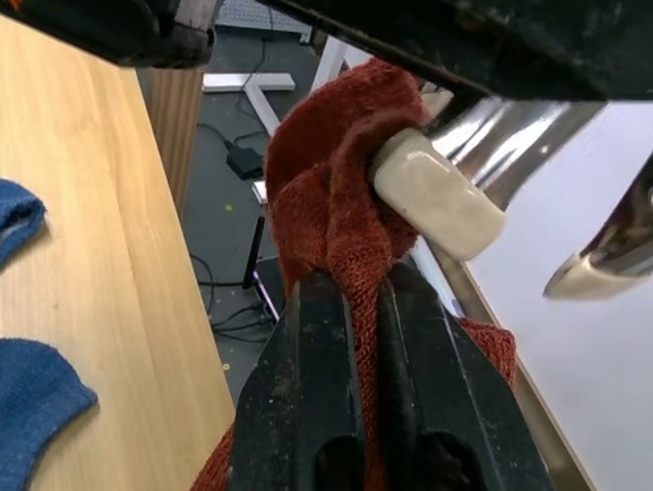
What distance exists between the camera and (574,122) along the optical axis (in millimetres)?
78

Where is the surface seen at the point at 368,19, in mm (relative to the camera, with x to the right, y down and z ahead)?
(5, -28, 62)

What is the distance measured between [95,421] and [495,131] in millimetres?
227

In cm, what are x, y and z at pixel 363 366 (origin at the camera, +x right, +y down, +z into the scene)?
(0.5, 1.8, 7.7)

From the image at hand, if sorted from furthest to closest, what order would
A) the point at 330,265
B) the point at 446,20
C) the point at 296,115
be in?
the point at 296,115
the point at 330,265
the point at 446,20

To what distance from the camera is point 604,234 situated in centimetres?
9.4

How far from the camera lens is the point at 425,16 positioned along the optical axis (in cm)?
6.1

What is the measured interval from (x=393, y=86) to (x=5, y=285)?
0.806 feet

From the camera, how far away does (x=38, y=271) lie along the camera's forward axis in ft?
0.896

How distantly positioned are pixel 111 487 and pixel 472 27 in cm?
23.2

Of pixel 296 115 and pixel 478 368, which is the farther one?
pixel 296 115

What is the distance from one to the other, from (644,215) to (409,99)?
47 mm

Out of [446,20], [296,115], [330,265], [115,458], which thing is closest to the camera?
[446,20]

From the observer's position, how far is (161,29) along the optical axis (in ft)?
0.220

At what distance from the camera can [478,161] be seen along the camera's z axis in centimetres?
7.8

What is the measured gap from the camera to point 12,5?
6.1cm

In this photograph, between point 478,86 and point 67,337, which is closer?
point 478,86

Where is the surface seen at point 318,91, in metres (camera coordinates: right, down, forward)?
(-0.002, -0.034, 0.112)

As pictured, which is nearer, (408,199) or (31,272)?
(408,199)

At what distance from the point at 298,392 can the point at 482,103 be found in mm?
49

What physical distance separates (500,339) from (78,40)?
0.081 m

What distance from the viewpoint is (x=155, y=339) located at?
10.61 inches

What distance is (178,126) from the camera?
1.616 ft
